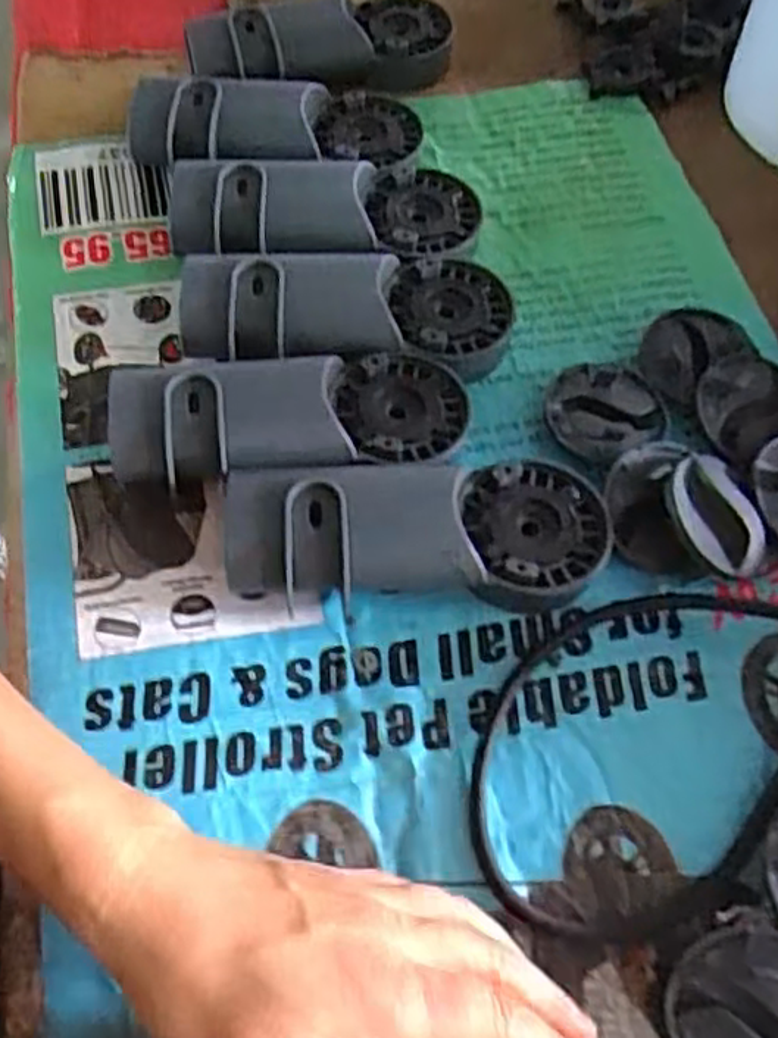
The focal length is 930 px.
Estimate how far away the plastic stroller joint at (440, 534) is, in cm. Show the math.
Endpoints: (220, 534), (611, 534)
Real size: about 16.8 cm
Apparent size = 611 - 220 = 391 px
Depth = focal length * real size / apparent size = 930 * 16.8 / 391 = 40.0 cm
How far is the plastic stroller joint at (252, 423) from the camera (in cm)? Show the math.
Endpoints: (107, 430), (339, 413)
Real size: about 10.7 cm
Apparent size = sqrt((339 - 107)^2 + (430 - 413)^2) = 233 px
Depth = focal length * real size / apparent size = 930 * 10.7 / 233 = 42.7 cm
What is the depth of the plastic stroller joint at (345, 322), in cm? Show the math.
Endpoints: (179, 296), (515, 322)
Real size: about 16.7 cm
Apparent size = sqrt((515 - 179)^2 + (322 - 296)^2) = 337 px
Depth = focal length * real size / apparent size = 930 * 16.7 / 337 = 46.1 cm
